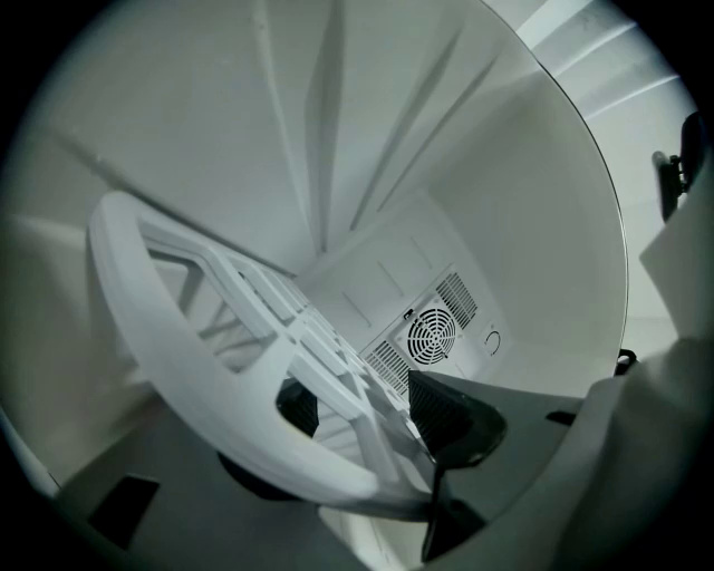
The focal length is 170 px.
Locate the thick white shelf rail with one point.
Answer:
(223, 357)

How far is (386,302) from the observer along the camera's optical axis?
0.211m

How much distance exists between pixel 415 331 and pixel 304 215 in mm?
198

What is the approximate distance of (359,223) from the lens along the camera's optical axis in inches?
6.50

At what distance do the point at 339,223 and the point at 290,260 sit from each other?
0.046 m

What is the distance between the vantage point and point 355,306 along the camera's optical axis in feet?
0.667

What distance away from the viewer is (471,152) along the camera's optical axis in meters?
0.127

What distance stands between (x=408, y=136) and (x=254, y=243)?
87 millimetres

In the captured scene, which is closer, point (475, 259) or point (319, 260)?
point (319, 260)

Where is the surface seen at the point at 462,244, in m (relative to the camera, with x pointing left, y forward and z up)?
(-0.159, 0.232, 0.068)

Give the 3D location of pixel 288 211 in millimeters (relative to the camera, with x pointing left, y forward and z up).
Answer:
(28, 60, 31)

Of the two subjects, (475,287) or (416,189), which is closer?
(416,189)

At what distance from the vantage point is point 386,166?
8.3cm

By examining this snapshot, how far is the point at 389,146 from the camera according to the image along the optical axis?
6.4cm

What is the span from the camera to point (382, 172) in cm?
8.6

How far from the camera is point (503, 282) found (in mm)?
215

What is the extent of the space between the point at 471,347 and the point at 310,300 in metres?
0.262

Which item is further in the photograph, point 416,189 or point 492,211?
point 416,189
